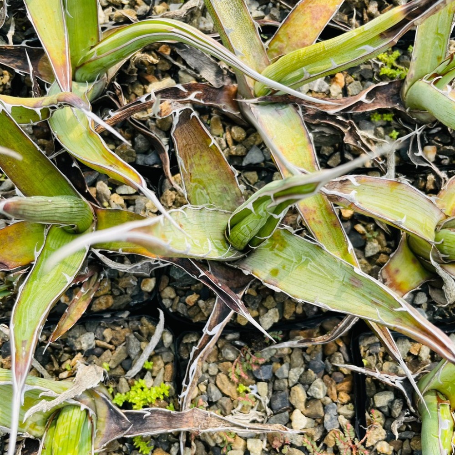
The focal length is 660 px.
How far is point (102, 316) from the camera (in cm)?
25.3
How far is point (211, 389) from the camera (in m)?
0.254
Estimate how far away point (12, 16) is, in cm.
24.8
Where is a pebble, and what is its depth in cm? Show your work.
Position in the image: (298, 397)
Edges: (297, 384), (300, 410)
Size in the image = sqrt((300 - 297)^2 + (410 - 384)^2) = 26 px
Actual size: about 1.0 cm
Depth = focal length * actual size / size in the image = 660 * 1.0 / 26 = 25.4 cm
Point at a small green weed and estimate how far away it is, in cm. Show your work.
Position in the image: (142, 395)
Edges: (112, 400), (169, 390)
Size in the image = sqrt((169 - 112)^2 + (400 - 390)^2) = 58 px
Actual size: about 2.1 cm
Depth = focal length * actual size / size in the image = 660 * 2.1 / 58 = 23.9 cm
